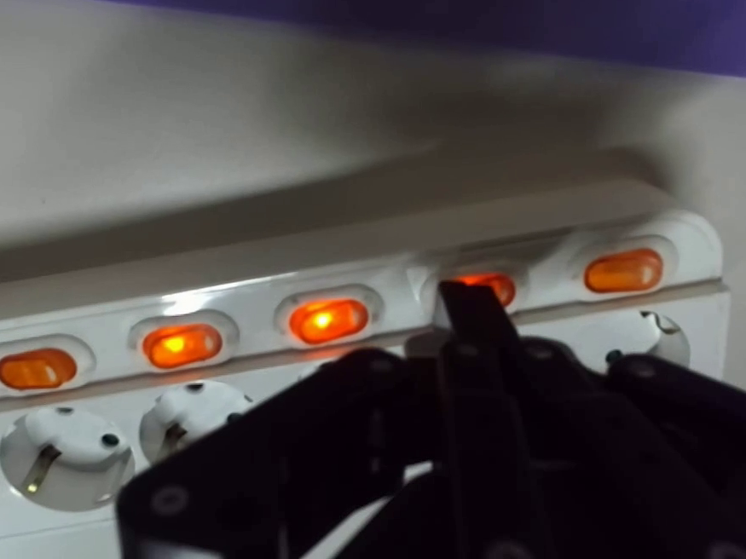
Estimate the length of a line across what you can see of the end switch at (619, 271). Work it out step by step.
Real span ~ 2.3 cm
Opposite edges: (583, 275), (663, 268)
Span in pixels = sqrt((663 - 583)**2 + (275 - 268)**2) = 80 px
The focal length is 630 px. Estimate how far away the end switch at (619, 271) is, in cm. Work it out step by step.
Distance from the camera = focal length * real span / span in pixels = 630 * 2.3 / 80 = 18.1 cm
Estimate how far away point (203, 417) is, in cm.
18.3
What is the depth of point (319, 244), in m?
0.180
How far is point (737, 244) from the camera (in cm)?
21.9
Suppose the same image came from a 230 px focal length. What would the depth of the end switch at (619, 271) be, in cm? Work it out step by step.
Distance from the camera = focal length * real span / span in pixels = 230 * 2.3 / 80 = 6.6 cm
